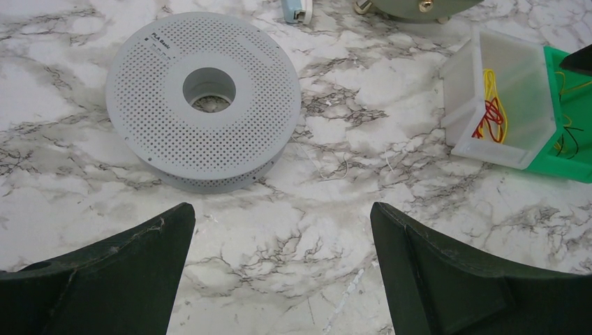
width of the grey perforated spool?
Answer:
19.7 cm.
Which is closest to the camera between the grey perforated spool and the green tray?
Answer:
The grey perforated spool.
